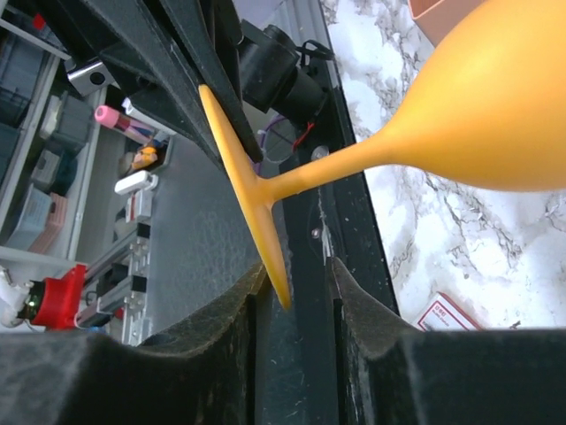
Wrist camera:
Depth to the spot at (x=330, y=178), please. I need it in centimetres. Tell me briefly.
The distance from the camera to the spot at (x=330, y=178) is 12.9 cm.
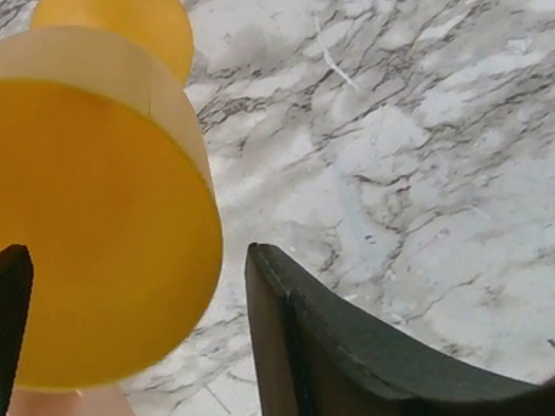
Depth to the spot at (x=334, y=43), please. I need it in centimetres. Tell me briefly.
The distance from the camera to the spot at (x=334, y=43) is 28.6 cm.
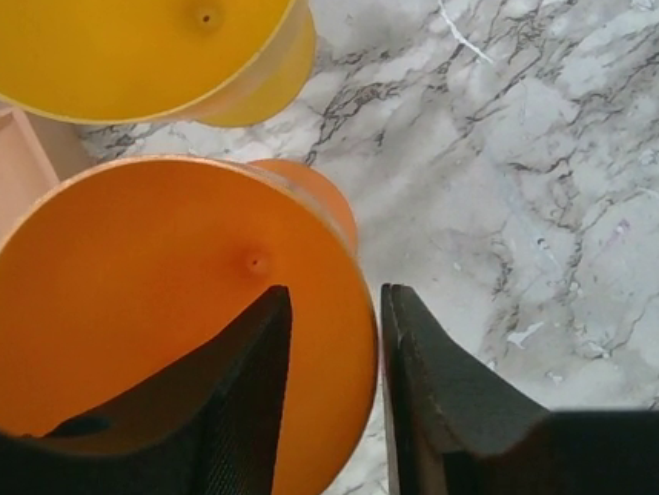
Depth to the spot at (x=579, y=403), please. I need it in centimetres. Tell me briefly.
The distance from the camera to the spot at (x=579, y=403) is 30.8 cm.
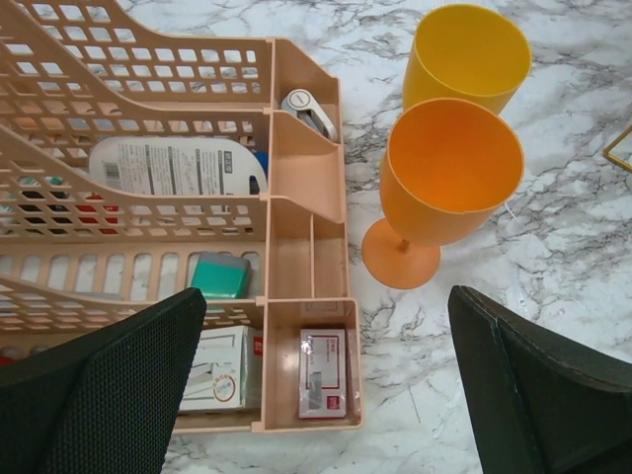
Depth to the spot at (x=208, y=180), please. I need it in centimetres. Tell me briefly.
The distance from the camera to the spot at (x=208, y=180) is 37.4 cm.
